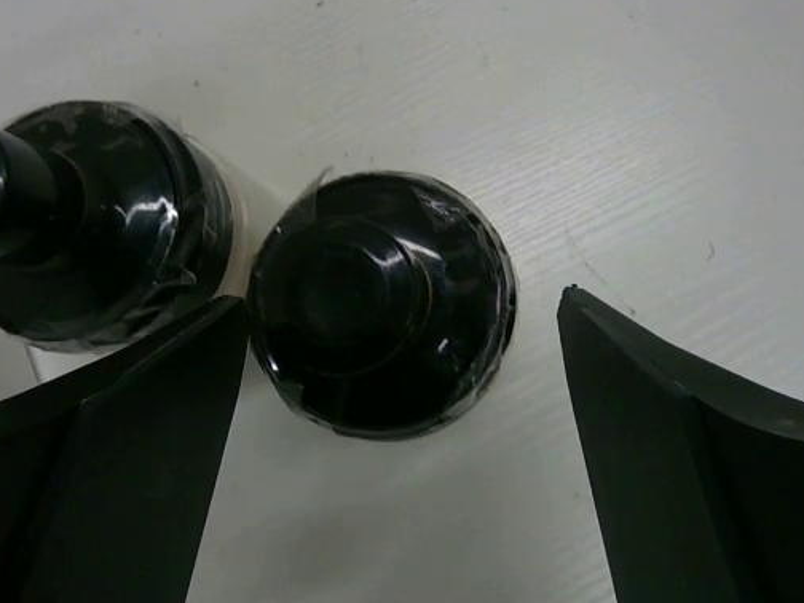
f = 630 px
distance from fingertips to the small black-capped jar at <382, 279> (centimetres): 3
